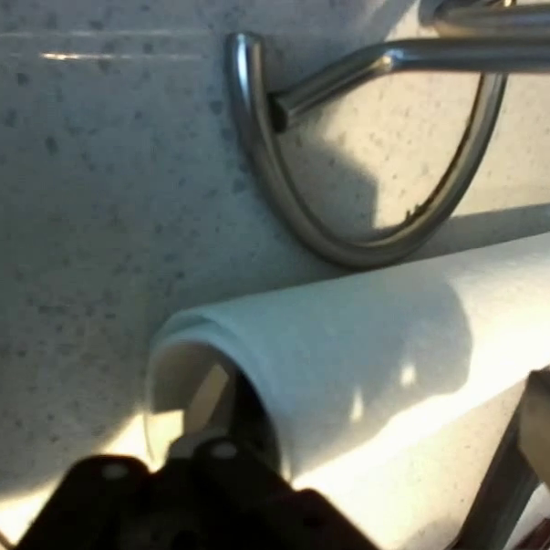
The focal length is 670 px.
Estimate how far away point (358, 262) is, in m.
0.206
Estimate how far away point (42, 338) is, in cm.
13.9
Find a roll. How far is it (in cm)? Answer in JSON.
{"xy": [373, 352], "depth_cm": 16.0}
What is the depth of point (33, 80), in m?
0.124
